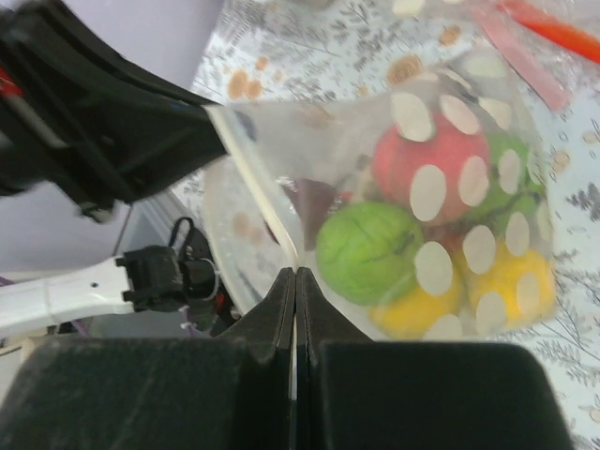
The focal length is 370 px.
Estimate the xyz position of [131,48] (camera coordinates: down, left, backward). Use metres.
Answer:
(-0.296, 0.276, -0.597)

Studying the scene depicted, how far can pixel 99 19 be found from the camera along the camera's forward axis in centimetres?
54.8

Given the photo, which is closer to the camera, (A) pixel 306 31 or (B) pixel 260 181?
(B) pixel 260 181

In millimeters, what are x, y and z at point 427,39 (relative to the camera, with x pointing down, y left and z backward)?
(-199, -133, -383)

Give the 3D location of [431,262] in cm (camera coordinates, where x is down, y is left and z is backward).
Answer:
(1.7, -6.7, -18.9)

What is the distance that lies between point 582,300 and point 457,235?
0.176m

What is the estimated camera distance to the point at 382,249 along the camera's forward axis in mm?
176

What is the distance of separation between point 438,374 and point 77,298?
1.607 feet

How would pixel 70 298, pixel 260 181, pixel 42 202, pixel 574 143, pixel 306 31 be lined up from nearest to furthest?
pixel 260 181, pixel 574 143, pixel 70 298, pixel 306 31, pixel 42 202

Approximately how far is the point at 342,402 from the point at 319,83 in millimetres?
484

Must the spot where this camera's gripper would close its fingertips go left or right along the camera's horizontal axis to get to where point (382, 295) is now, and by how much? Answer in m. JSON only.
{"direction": "right", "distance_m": 0.041}

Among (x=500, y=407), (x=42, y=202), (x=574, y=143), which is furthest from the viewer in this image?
(x=42, y=202)

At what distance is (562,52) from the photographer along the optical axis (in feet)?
1.000

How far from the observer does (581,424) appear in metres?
0.289

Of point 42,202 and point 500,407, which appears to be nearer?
point 500,407

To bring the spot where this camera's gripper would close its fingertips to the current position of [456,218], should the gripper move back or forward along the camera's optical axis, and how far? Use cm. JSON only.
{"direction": "forward", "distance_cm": 5.1}

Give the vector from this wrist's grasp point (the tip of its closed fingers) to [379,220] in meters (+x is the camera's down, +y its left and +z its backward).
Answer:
(-0.023, -0.040, -0.032)

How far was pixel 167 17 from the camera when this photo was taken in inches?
23.66

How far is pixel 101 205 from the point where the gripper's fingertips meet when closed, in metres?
0.124

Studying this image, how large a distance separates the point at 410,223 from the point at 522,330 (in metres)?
0.210

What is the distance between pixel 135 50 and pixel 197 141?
1.665ft

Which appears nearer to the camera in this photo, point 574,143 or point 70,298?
point 574,143

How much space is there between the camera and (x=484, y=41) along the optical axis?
0.347 metres

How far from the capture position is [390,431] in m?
0.029

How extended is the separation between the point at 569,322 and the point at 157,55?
681mm

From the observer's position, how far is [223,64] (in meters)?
0.598

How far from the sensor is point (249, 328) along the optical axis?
86mm
